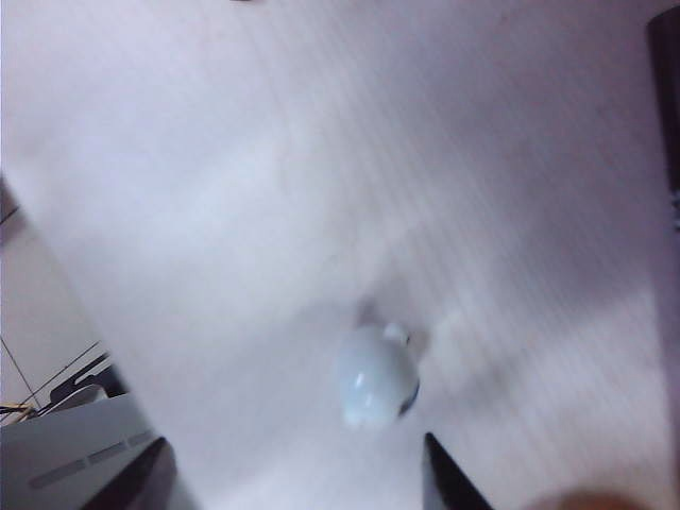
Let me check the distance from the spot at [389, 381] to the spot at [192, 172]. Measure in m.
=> 0.096 meters.
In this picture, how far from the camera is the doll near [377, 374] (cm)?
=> 11.2 centimeters.
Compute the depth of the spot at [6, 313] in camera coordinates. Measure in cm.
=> 95.1 centimeters.
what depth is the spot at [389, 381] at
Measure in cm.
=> 11.1 centimeters.
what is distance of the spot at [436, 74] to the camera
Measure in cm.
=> 14.4 centimeters.
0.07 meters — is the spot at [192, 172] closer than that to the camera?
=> No.
